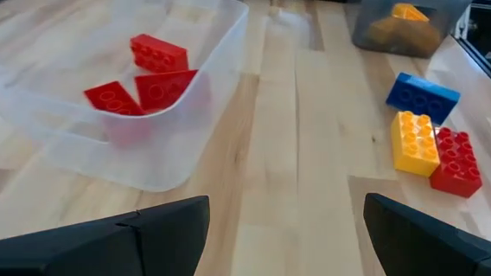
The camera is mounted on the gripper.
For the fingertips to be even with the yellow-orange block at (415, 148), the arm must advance 13.7 cm.
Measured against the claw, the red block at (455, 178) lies right.
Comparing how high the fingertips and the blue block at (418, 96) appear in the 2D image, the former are lower.
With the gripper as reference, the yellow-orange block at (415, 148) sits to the right.
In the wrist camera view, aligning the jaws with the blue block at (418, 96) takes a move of 15.9 cm right and 1.6 cm up.
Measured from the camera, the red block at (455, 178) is 23.0 cm away.
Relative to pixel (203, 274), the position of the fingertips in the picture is higher.
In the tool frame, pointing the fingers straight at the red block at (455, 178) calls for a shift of 15.0 cm right and 3.9 cm down.
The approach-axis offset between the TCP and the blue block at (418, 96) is 20.9 cm.
